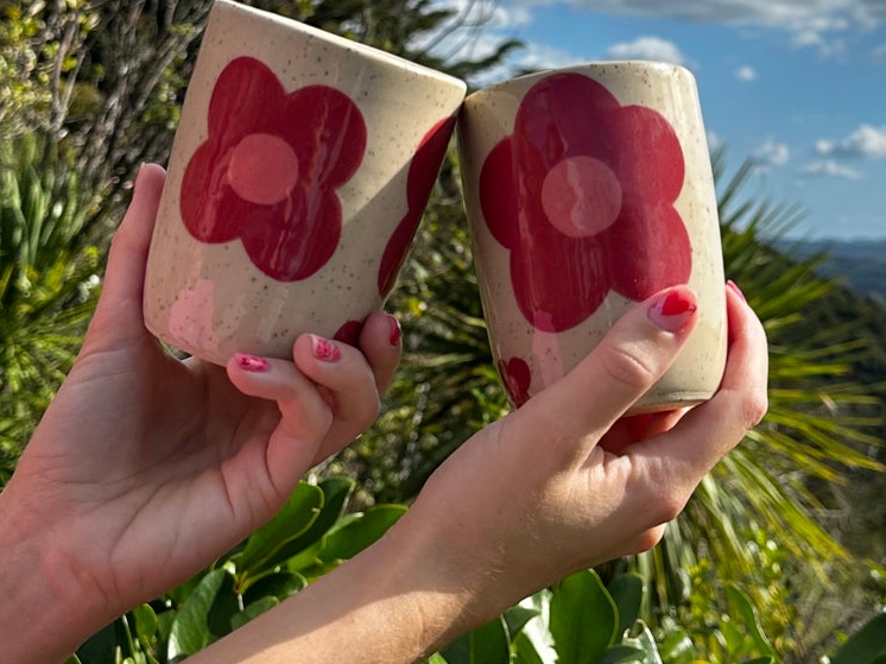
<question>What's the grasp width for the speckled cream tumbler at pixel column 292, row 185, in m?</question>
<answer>0.08 metres.</answer>
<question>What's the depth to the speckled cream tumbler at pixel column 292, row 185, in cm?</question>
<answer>51 centimetres.</answer>
